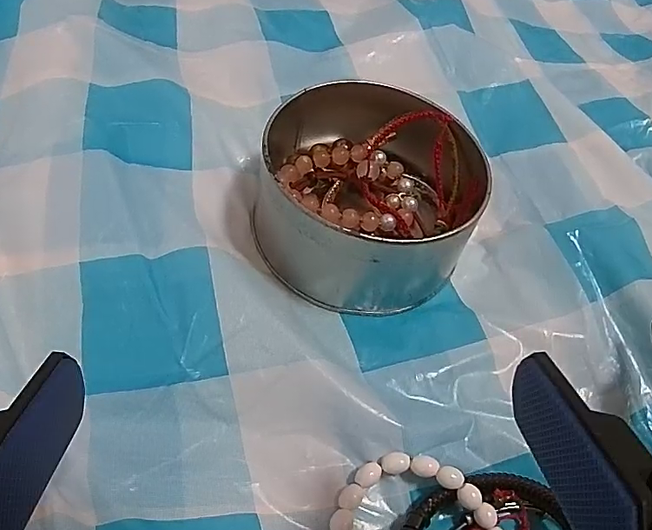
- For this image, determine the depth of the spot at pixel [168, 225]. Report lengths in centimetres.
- About 21.8 cm.
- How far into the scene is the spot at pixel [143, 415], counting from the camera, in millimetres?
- 179 mm or so.
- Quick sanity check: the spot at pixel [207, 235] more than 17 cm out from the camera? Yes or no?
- yes
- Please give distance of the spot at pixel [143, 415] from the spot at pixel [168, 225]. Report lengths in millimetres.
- They're about 81 mm apart.
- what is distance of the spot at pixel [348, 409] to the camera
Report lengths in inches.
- It's about 7.5 in away.
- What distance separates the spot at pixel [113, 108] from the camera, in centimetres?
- The spot at pixel [113, 108] sits about 24.5 cm away.
